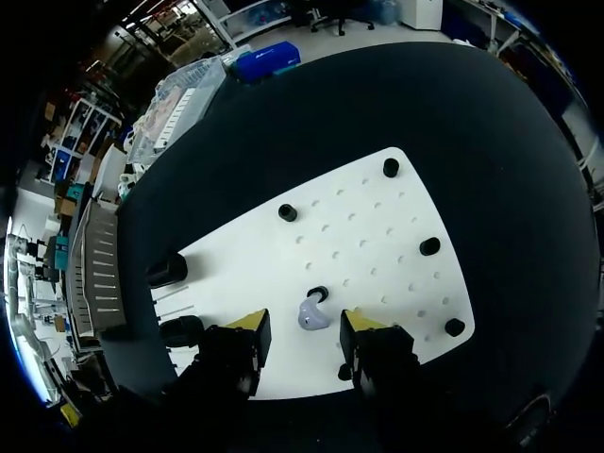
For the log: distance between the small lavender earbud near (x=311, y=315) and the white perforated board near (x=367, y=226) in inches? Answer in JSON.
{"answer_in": 2.7}
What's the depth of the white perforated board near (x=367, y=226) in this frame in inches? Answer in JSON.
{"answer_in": 5.1}
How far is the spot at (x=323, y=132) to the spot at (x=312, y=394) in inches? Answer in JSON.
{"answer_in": 8.7}
